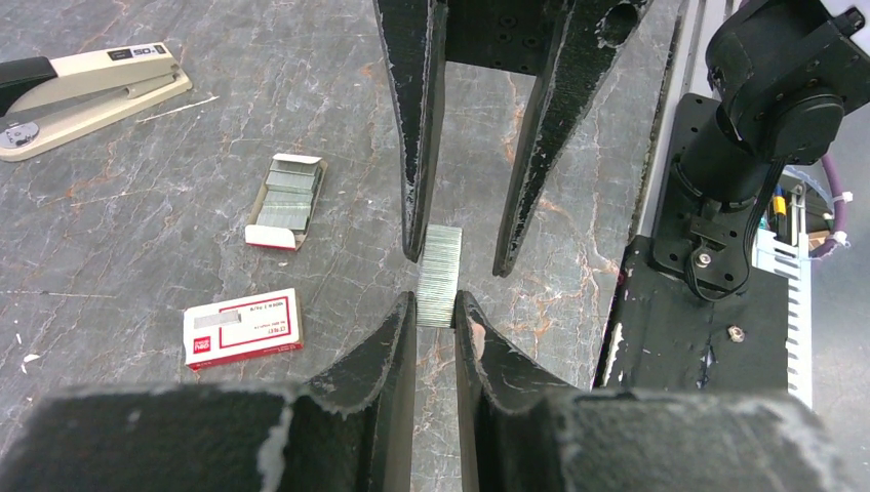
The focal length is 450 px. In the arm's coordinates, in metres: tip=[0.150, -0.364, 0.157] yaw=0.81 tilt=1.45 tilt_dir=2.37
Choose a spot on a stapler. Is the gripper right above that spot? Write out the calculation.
Stapler: pixel (136, 71)
Going straight down, the gripper lands at: (436, 302)
Gap right in the picture ≈ -0.242 m
Gap up in the picture ≈ 0.253 m
Picture right, in the arm's axes = (cos(yaw), sin(yaw)) = (cos(0.81), sin(0.81)) = (0.689, 0.724)
Picture up, in the arm's axes = (-sin(yaw), cos(yaw)) = (-0.724, 0.689)
Move = gap right * picture right + gap up * picture up = -0.242 * (0.689, 0.724) + 0.253 * (-0.724, 0.689) = (-0.350, -0.001) m
Goal = tip + move = (0.150, -0.364) + (-0.350, -0.001) = (-0.200, -0.365) m
Distance to move = sqrt((-0.350)^2 + (-0.001)^2) = 0.350 m
Lined up (within 0.02 m)? 0.350 >= 0.02, so no
